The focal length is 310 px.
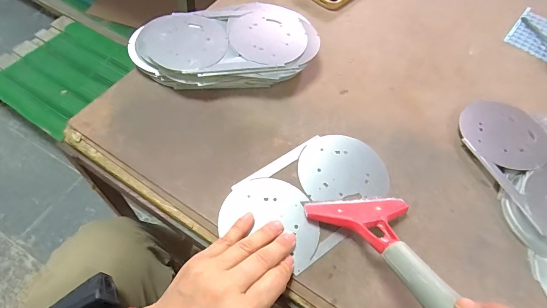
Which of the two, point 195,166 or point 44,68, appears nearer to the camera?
point 195,166

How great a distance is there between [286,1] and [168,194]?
0.342 metres

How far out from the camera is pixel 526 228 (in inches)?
13.08

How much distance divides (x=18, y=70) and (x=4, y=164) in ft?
1.262

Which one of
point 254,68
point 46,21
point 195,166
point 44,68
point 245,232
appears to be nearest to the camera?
point 245,232

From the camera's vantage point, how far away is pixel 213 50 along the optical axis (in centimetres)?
36.7

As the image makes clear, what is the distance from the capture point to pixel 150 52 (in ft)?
1.171

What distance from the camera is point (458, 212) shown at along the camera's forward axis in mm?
336

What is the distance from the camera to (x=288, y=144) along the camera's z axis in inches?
13.87

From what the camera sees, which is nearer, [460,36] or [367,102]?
[367,102]

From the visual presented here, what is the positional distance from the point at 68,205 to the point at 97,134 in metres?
0.941

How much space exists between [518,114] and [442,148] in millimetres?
116

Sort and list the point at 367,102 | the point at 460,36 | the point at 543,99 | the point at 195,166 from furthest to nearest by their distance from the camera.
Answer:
the point at 460,36 > the point at 543,99 > the point at 367,102 > the point at 195,166

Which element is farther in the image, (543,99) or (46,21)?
(46,21)

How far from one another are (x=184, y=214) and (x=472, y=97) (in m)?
0.384

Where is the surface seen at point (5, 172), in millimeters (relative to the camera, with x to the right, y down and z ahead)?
(-1048, 71, 1150)

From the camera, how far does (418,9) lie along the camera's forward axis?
51.0 centimetres

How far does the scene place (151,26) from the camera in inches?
14.86

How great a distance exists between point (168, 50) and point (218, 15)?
0.302 ft

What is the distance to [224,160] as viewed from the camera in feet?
1.084

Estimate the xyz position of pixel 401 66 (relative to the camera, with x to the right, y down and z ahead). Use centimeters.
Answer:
(17.0, -11.7, 43.9)

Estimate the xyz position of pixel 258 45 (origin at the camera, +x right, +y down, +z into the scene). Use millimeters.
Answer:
(-19, -131, 380)

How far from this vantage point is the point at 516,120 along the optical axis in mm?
398
